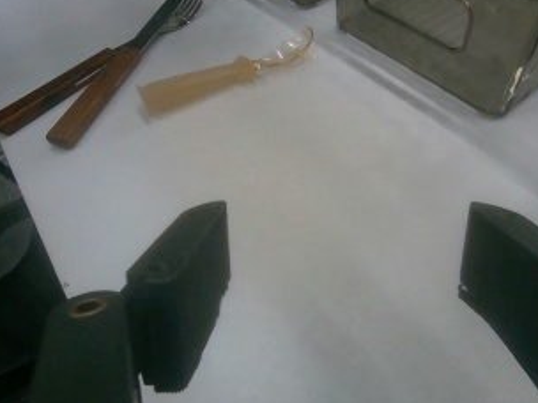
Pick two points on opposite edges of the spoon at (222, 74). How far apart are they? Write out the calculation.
Real span: about 13.0 cm
Opposite edges: (144, 102), (311, 43)
Span in pixels = sqrt((311 - 144)^2 + (102 - 43)^2) = 177 px
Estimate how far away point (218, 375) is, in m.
0.16
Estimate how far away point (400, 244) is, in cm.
19.3
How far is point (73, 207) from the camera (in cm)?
22.1
